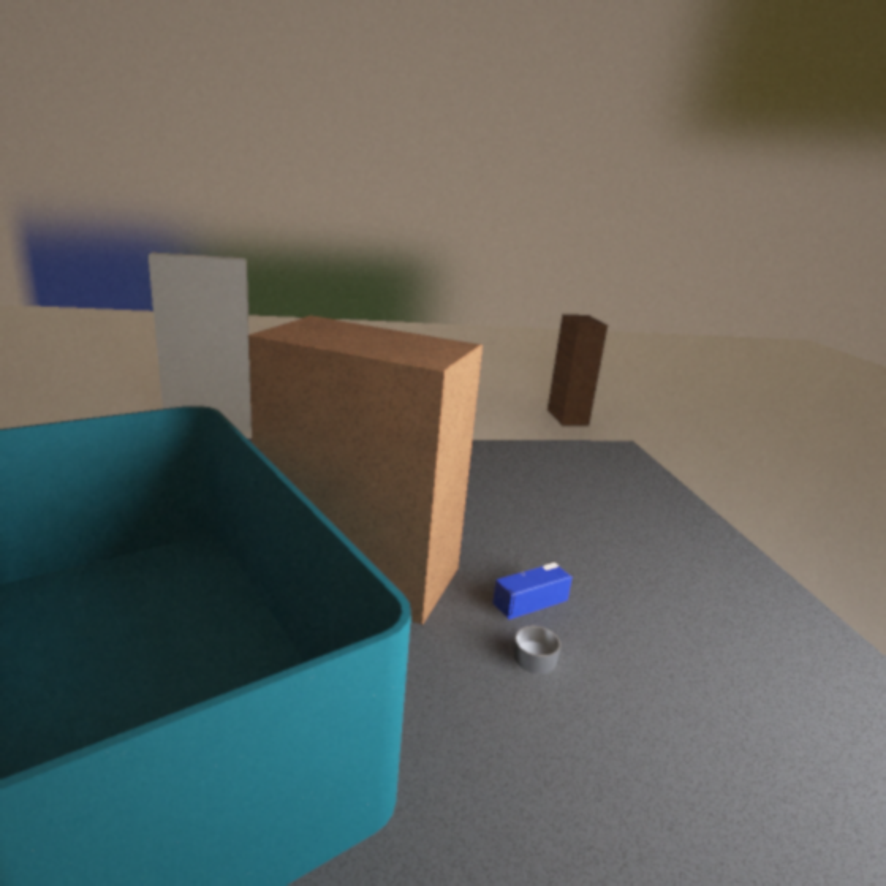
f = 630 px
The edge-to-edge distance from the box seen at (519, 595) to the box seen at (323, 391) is 2.0 in.
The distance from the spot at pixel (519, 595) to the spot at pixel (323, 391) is 10.2 in.
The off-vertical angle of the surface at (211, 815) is 0 deg.
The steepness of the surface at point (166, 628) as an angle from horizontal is 0 deg.
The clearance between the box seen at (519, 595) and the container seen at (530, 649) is 1.3 in.
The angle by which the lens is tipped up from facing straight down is 67 deg.
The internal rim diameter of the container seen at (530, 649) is 1.4 in.
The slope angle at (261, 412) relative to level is 90 deg.
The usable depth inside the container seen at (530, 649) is 0.6 in.
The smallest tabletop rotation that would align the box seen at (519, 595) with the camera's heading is 58 deg.
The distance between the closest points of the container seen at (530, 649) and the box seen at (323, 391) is 3.3 in.
